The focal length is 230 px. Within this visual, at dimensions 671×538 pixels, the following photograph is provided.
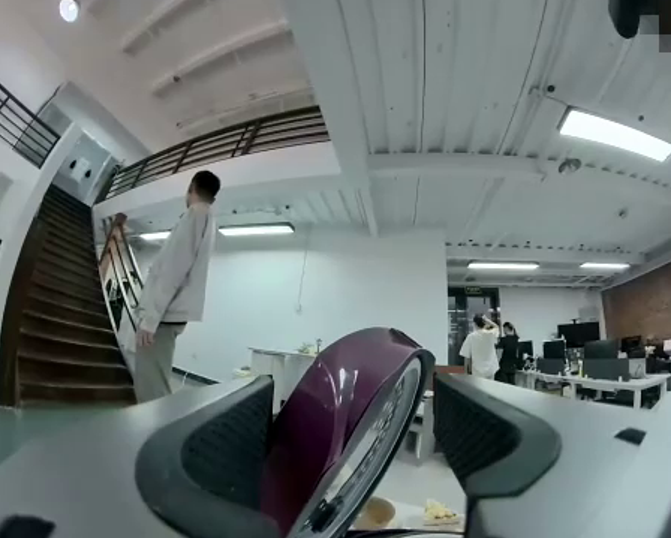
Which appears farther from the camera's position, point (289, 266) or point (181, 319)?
point (289, 266)

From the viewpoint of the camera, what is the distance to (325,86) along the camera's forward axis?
1166 mm

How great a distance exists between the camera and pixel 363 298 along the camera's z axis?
2.874m

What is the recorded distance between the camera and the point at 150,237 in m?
3.558

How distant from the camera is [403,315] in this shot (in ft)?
8.843

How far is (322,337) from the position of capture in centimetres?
284.7

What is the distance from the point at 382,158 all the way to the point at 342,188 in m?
0.482

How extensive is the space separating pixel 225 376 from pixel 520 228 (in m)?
4.832

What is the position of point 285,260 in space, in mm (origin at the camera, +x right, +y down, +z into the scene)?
(-742, -131, 3323)

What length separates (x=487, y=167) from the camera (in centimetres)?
163.7

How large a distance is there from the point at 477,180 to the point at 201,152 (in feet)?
12.393

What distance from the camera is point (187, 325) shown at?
3431mm

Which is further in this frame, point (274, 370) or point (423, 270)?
point (423, 270)

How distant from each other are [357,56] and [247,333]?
10.952ft

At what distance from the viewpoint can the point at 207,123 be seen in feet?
17.887

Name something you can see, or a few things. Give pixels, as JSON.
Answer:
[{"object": "lid", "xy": [322, 436]}]

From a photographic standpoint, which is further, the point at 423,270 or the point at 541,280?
the point at 541,280

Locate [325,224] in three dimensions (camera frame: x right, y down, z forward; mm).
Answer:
(-150, -670, 3340)
